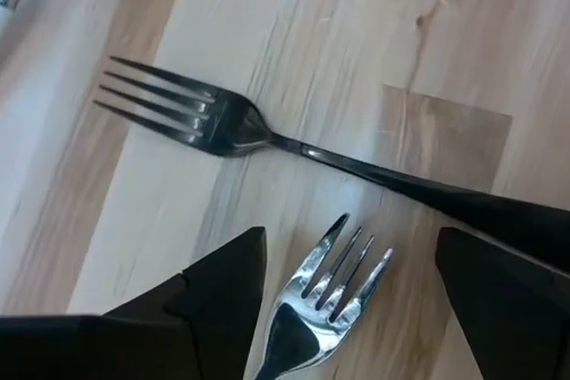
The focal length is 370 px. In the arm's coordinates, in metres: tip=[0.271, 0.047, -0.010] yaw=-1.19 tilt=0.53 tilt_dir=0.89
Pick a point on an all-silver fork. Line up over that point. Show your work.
All-silver fork: at (327, 326)
Where the gripper would land: (353, 243)
Offset right in the picture ~ -0.006 m
Offset up in the picture ~ -0.023 m
Picture right, in the arm's axes = (cos(yaw), sin(yaw)) = (cos(-1.19), sin(-1.19)) = (0.372, -0.928)
Picture up, in the arm's axes = (-sin(yaw), cos(yaw)) = (0.928, 0.372)
Move = offset right * picture right + offset up * picture up = -0.006 * (0.372, -0.928) + (-0.023) * (0.928, 0.372) = (-0.024, -0.003) m
Goal = tip + move = (0.271, 0.047) + (-0.024, -0.003) = (0.247, 0.044) m
Distance to move = sqrt((-0.024)**2 + (-0.003)**2) = 0.024 m
Lined up before the move (within 0.02 m)? 0.024 >= 0.02, so no
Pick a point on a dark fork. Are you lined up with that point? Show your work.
Dark fork: at (407, 182)
Where the gripper would land: (353, 243)
Offset right in the picture ~ 0.017 m
Offset up in the picture ~ 0.017 m
Picture right, in the arm's axes = (cos(yaw), sin(yaw)) = (cos(-1.19), sin(-1.19)) = (0.372, -0.928)
Picture up, in the arm's axes = (-sin(yaw), cos(yaw)) = (0.928, 0.372)
Move = offset right * picture right + offset up * picture up = 0.017 * (0.372, -0.928) + 0.017 * (0.928, 0.372) = (0.022, -0.009) m
Goal = tip + move = (0.271, 0.047) + (0.022, -0.009) = (0.293, 0.038) m
Distance to move = sqrt(0.022**2 + (-0.009)**2) = 0.024 m
Lined up (within 0.02 m)? 0.024 >= 0.02, so no
